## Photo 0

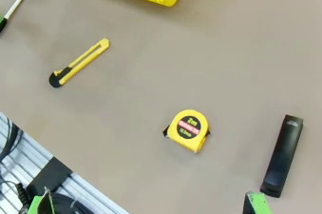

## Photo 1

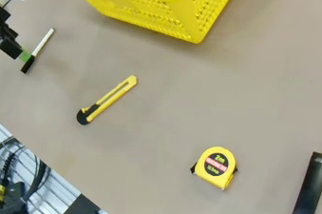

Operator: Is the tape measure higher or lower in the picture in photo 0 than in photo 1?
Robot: higher
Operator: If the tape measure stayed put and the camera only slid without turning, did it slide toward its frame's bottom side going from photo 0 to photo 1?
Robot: no
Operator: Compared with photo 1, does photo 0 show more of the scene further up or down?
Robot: down
